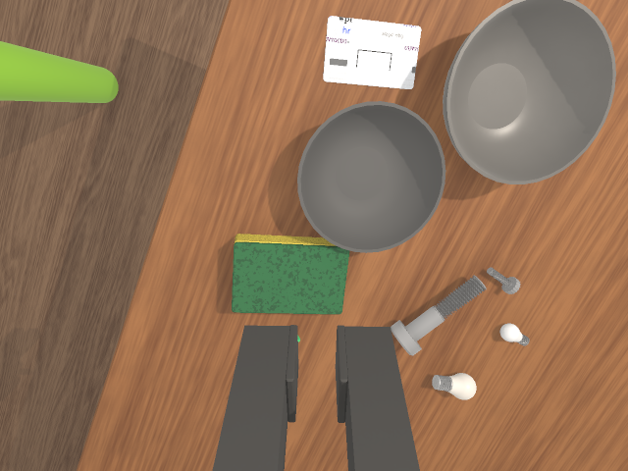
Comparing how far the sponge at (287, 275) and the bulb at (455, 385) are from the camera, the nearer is the sponge.
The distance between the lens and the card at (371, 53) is 367 millimeters.
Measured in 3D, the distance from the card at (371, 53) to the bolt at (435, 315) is 268 millimeters.
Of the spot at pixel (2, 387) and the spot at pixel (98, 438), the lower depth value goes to the spot at pixel (98, 438).
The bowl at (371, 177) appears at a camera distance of 398 millimeters.
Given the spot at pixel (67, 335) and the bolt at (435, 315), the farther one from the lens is the spot at pixel (67, 335).
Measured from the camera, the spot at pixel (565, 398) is 525 millimeters away.
